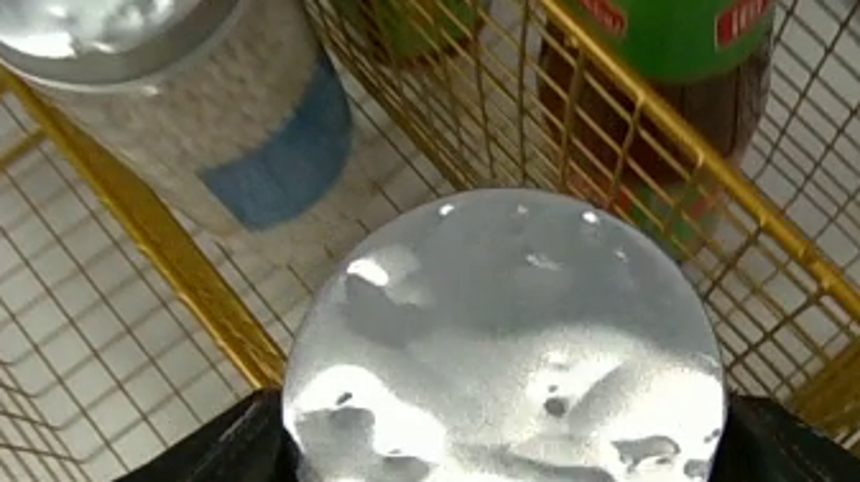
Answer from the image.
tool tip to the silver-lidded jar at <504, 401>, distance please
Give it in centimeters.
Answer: 2.5 centimeters from the fingertips.
